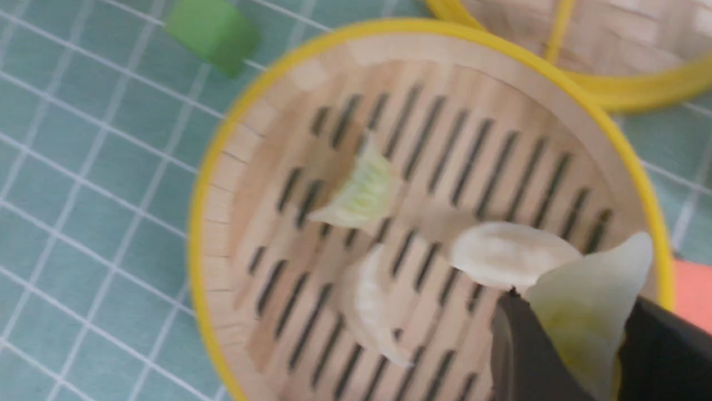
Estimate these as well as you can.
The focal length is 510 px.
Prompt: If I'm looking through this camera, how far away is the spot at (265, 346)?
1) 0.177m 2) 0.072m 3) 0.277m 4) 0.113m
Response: 3) 0.277m

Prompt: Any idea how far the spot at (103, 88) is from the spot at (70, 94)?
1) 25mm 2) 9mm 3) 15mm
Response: 1) 25mm

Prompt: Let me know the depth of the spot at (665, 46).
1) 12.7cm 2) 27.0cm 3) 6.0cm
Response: 2) 27.0cm

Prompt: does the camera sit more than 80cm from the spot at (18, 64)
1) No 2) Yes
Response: 1) No

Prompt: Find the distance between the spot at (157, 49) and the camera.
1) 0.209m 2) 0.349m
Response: 2) 0.349m

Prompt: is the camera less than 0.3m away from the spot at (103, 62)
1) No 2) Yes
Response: 1) No

